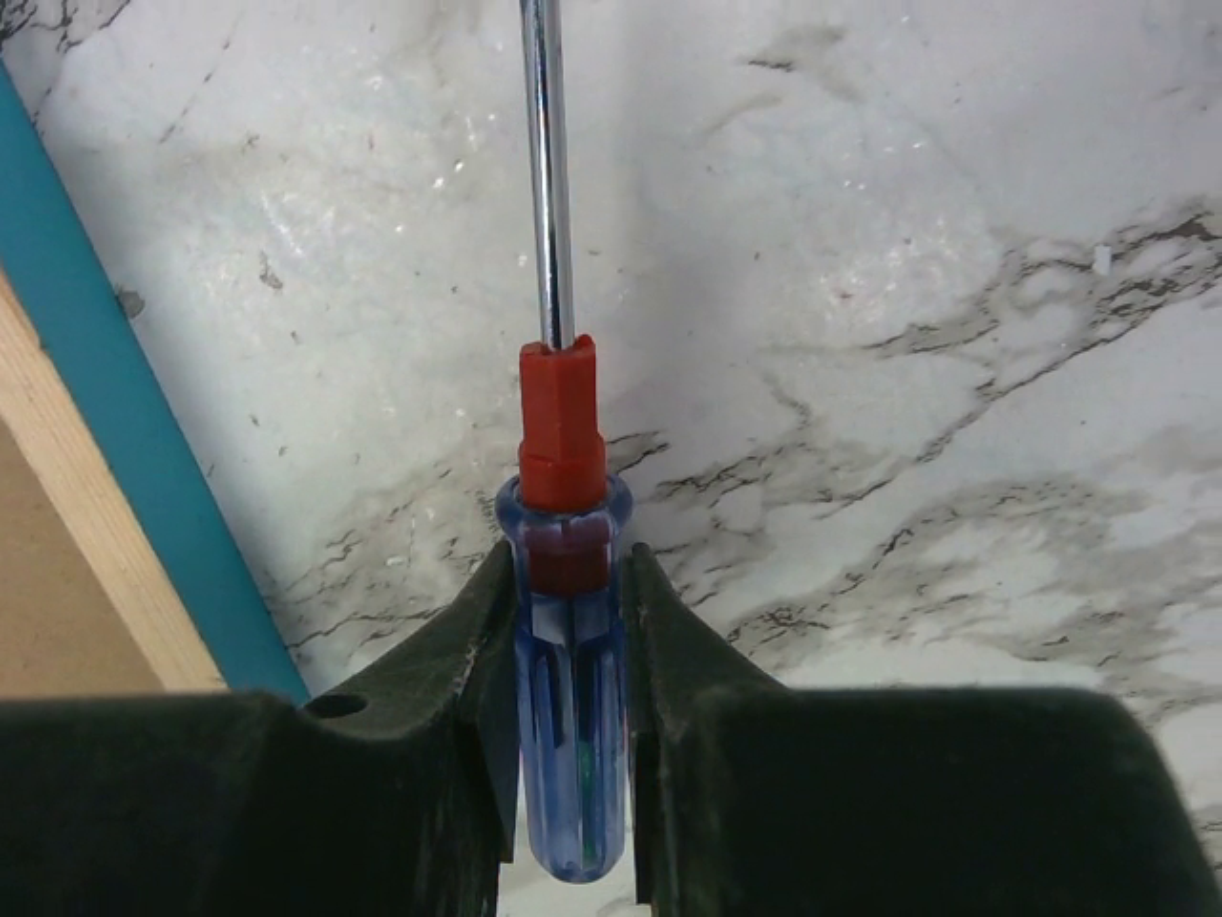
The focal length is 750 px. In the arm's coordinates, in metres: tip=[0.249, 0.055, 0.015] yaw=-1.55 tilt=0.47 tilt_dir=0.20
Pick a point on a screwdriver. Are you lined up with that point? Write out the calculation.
Screwdriver: pixel (566, 511)
Spot straight below the gripper: (587, 562)
Offset right in the picture ≈ 0.002 m
Offset up in the picture ≈ 0.026 m
Picture right, in the arm's axes = (cos(yaw), sin(yaw)) = (cos(-1.55), sin(-1.55)) = (0.021, -1.000)
Picture up, in the arm's axes = (-sin(yaw), cos(yaw)) = (1.000, 0.021)
Move = offset right × picture right + offset up × picture up = 0.002 × (0.021, -1.000) + 0.026 × (1.000, 0.021) = (0.026, -0.001) m
Target = tip + move = (0.249, 0.055) + (0.026, -0.001) = (0.275, 0.054) m
Distance to move = √(0.026² + (-0.001)²) = 0.026 m
Lined up (within 0.02 m)? 0.026 ≥ 0.02, so no
